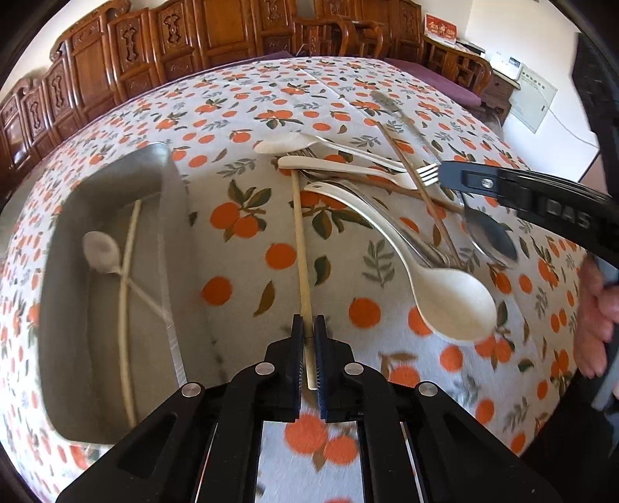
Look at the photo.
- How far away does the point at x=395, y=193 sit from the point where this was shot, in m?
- Approximately 0.196 m.
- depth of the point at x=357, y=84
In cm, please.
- Roughly 33.9 cm.
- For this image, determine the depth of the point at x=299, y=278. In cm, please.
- Estimated at 15.2 cm.
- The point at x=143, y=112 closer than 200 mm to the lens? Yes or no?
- no
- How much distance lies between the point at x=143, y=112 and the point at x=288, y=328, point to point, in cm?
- 48.4 cm or so.
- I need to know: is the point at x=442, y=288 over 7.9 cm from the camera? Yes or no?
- yes
